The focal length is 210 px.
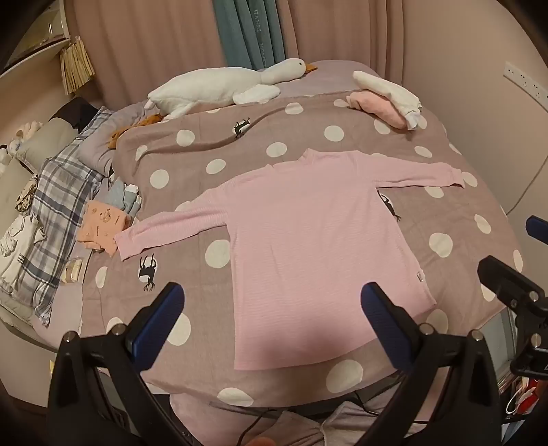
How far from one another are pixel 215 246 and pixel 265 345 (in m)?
0.245

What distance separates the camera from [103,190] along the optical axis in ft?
2.353

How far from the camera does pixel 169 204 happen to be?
0.579 metres

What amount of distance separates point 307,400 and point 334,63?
1534 mm

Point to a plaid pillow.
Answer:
(58,196)

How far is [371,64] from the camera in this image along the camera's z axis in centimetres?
108.5

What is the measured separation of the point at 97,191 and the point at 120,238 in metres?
0.506

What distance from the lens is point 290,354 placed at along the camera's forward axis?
0.307 meters

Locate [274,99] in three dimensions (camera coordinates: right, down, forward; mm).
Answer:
(0, -487, 718)

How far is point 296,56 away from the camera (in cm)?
104.6

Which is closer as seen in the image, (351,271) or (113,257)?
(351,271)

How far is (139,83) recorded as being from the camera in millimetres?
1020

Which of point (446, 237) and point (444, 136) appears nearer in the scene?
point (446, 237)

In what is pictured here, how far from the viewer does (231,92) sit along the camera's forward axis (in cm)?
73.1

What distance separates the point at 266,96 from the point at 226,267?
2.293ft

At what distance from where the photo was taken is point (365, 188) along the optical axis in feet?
1.621

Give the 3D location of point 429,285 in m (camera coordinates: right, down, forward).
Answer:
(0.312, 0.122, 0.326)

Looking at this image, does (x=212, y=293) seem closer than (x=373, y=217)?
Yes

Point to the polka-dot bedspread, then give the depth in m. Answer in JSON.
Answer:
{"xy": [192, 161], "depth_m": 0.654}
